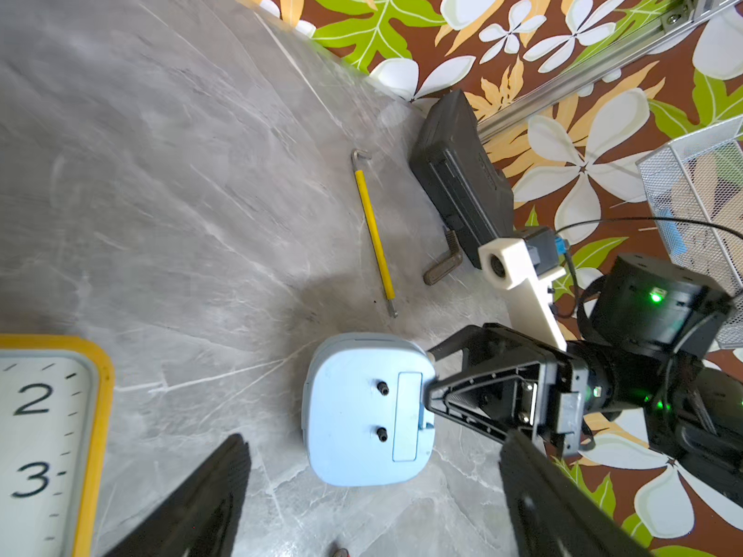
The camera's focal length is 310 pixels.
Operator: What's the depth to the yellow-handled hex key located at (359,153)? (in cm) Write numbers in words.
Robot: thirty-six centimetres
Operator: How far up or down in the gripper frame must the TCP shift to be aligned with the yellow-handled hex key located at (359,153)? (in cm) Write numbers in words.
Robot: four centimetres up
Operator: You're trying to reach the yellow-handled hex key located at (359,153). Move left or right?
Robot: left
